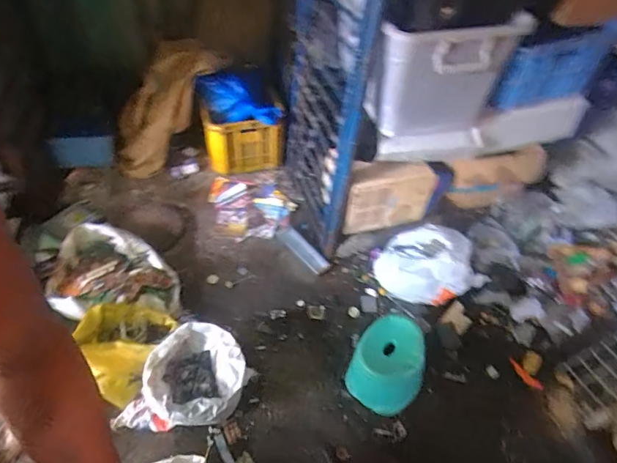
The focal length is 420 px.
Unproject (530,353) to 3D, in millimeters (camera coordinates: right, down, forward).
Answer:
(782, 430, 1488)

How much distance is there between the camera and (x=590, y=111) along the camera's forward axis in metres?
1.600

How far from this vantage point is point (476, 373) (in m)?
1.484

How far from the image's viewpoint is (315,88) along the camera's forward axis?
1609 millimetres

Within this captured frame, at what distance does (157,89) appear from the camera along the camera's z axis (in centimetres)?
184.5

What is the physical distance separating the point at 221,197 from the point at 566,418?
1.534m

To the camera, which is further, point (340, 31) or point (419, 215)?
point (419, 215)

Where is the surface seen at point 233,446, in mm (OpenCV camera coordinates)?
(-231, 657, 1288)

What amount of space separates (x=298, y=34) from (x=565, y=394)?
158.6 cm

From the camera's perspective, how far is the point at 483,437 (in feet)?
4.400

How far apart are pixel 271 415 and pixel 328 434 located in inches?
7.55

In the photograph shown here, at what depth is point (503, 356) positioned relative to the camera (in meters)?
1.506

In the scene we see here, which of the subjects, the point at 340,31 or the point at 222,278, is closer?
the point at 340,31

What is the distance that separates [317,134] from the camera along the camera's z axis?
66.10 inches

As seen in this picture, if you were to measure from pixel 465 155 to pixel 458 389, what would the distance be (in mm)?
834

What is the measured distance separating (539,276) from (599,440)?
1.884 feet

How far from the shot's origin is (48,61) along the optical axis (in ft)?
5.735

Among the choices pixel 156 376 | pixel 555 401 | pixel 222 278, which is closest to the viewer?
pixel 156 376

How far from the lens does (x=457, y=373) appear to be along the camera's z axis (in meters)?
1.490

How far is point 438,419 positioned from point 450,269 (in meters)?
0.525

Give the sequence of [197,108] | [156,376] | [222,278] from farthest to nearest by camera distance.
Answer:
[197,108], [222,278], [156,376]

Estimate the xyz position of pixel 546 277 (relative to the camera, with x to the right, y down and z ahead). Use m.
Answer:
(0.904, 0.174, 1.604)
